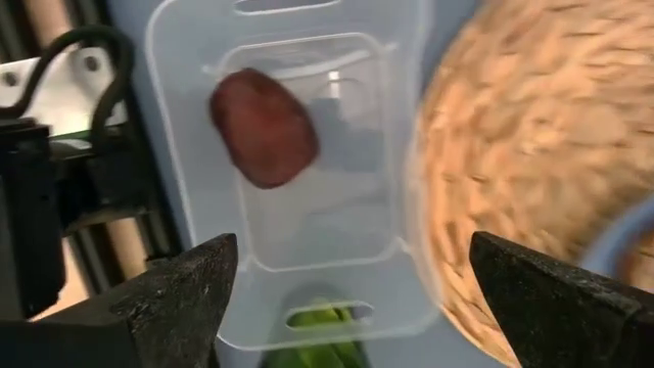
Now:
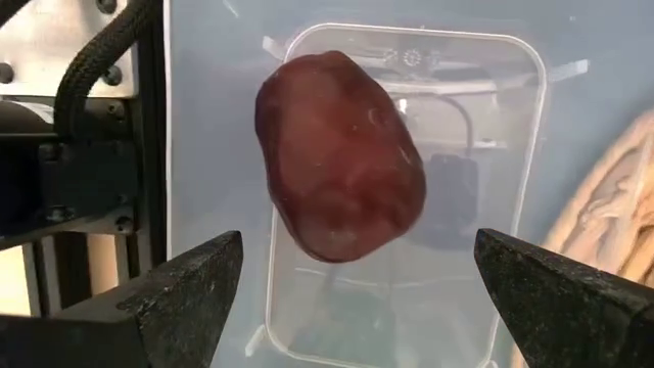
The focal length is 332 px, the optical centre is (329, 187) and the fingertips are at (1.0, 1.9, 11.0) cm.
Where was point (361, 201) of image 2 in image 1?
[281, 149]
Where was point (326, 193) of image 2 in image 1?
[261, 151]
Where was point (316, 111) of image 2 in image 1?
[244, 106]
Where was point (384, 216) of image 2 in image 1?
[297, 153]
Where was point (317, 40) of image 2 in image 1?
[237, 57]
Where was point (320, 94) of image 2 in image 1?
[244, 96]
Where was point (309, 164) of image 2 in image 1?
[247, 137]
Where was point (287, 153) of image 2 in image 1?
[234, 133]
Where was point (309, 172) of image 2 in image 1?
[248, 141]
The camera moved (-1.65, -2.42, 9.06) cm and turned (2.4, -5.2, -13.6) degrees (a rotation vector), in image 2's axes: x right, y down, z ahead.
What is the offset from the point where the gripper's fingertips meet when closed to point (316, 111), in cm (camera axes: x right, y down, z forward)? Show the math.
Same point in image 1: (244, 106)
Lens distortion: small
Without the rotation = (244, 106) rotated by (-2.4, 5.2, 13.6) degrees = (295, 108)
Shift in x = 295 - 316 = -21 px
Pixels from centre = 295 - 329 = -34 px
Depth = (focal length × move right - pixels from centre × move ahead) / shift = (332 × (-1.65) - (-34) × 9.06) / (-21) = (-547.8 - (-308.04)) / (-21) = -239.76 / (-21) = 11.4 cm
Right of the camera = (x - centre x) × depth / focal length = (316 - 329) × 11.4 / 332 = -0.4 cm
Down from the camera = (y - centre y) × depth / focal length = (111 - 187) × 11.4 / 332 = -2.6 cm
Offset = (right, down, depth) - fingertips = (-0.4, -2.6, 11.4) - (1.0, 1.9, 11.0) = (-1.4, -4.5, 0.4) cm
Between the fingers? no
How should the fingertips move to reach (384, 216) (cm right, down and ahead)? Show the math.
Same point in image 1: (297, 153)
Lens distortion: small
Without the rotation = (297, 153) rotated by (-2.4, 5.2, 13.6) degrees = (334, 164)
Shift in y = 164 - 216 = -52 px
Pixels from centre = 164 - 187 = -23 px
Depth = (focal length × move down - pixels from centre × move ahead) / shift = (332 × (-2.42) - (-23) × 9.06) / (-52) = (-803.44 - (-208.38)) / (-52) = -595.06 / (-52) = 11.4 cm
Right of the camera = (x - centre x) × depth / focal length = (384 - 329) × 11.4 / 332 = 1.9 cm
Down from the camera = (y - centre y) × depth / focal length = (216 - 187) × 11.4 / 332 = 1.0 cm
Offset = (right, down, depth) - fingertips = (1.9, 1.0, 11.4) - (1.0, 1.9, 11.0) = (0.9, -0.9, 0.4) cm
Between the fingers? maybe
